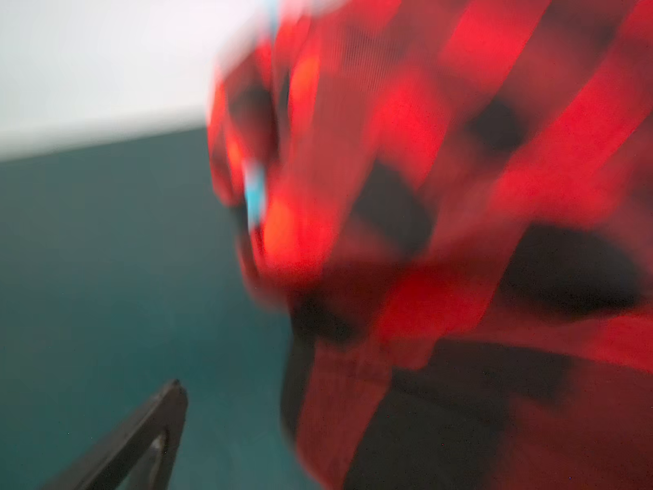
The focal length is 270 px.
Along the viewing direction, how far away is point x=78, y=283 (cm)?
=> About 26.6 centimeters.
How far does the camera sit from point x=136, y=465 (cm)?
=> I'd estimate 7.0 centimeters.
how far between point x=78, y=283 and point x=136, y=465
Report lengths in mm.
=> Straight line: 282 millimeters.
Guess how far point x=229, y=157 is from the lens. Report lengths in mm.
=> Estimated at 191 millimeters.
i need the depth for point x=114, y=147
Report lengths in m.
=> About 0.344 meters.
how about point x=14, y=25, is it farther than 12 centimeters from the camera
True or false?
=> true
